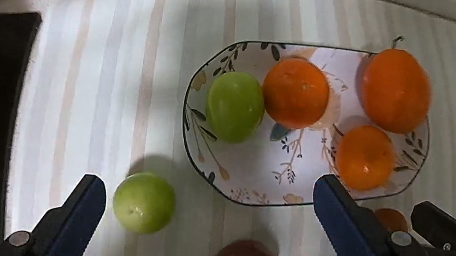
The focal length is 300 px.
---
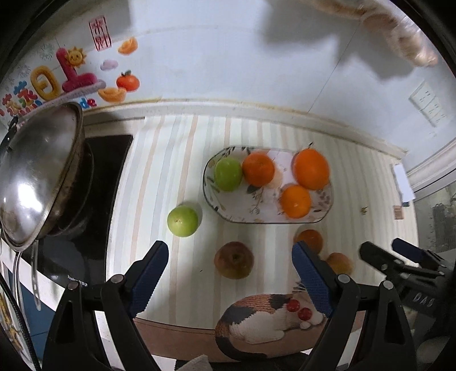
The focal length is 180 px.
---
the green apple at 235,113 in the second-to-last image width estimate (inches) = 2.0
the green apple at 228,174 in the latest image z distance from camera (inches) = 11.9
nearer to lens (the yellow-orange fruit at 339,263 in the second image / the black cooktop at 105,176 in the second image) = yellow-orange fruit
